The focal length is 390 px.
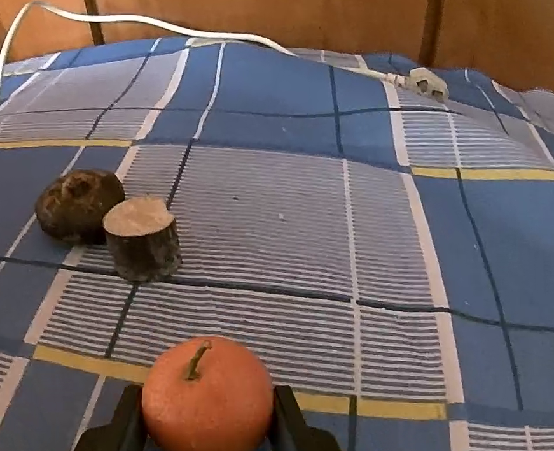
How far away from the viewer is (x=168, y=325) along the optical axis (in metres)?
0.142

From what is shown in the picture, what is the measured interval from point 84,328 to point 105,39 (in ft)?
1.305

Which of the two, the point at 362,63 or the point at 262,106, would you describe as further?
the point at 362,63

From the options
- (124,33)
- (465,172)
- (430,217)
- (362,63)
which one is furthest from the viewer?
(124,33)

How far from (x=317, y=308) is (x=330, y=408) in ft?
0.138

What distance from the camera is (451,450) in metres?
0.111

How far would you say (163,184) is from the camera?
20.8 centimetres

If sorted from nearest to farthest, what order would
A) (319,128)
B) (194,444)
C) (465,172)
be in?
1. (194,444)
2. (465,172)
3. (319,128)

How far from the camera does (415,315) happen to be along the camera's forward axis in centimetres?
15.4

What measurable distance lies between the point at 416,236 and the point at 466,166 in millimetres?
78

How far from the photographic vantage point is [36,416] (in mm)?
106

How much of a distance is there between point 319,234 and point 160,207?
0.076 metres

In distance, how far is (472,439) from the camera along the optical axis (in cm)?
11.4

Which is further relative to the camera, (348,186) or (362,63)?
(362,63)

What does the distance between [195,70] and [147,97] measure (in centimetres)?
5.3

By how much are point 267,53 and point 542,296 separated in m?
0.264

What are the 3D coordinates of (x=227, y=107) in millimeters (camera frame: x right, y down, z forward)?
(-33, -85, 272)

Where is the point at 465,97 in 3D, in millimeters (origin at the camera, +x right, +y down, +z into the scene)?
(189, -131, 340)

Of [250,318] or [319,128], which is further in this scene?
[319,128]

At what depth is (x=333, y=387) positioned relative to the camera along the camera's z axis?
0.128m

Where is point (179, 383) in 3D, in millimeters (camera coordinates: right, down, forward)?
(-23, 38, 87)

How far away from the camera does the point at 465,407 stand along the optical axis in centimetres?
12.4

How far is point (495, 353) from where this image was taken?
143 mm
